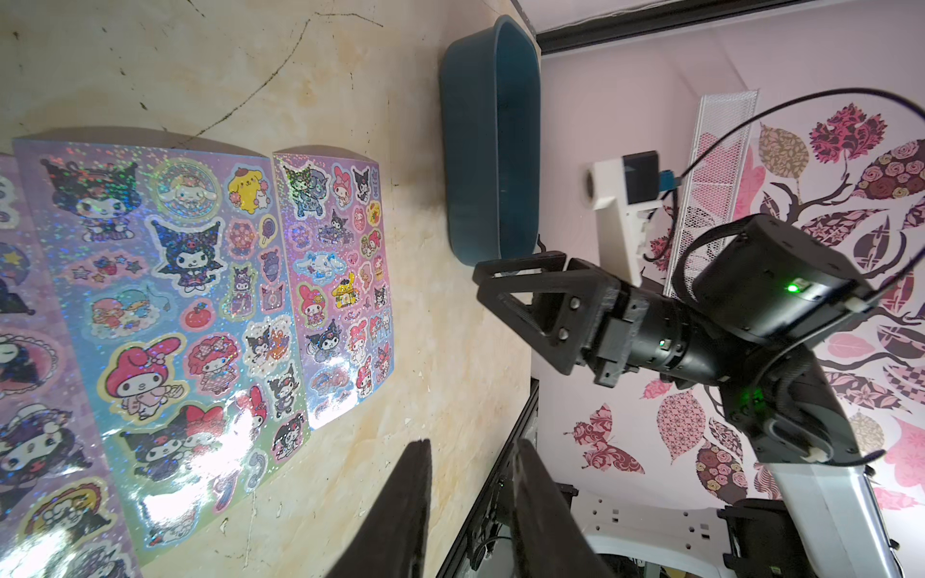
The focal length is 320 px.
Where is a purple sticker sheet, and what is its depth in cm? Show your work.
Pixel: (329, 189)
Endpoints: (324, 156), (358, 402)
Size in the image = √((358 − 324)² + (402 − 156)²) = 248 px
Real size ≈ 16.7 cm
Distance = focal length × real size ÷ size in the image = 320 × 16.7 ÷ 248 = 21.5 cm
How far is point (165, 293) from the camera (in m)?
0.138
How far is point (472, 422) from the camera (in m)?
0.478
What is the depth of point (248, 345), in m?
0.172
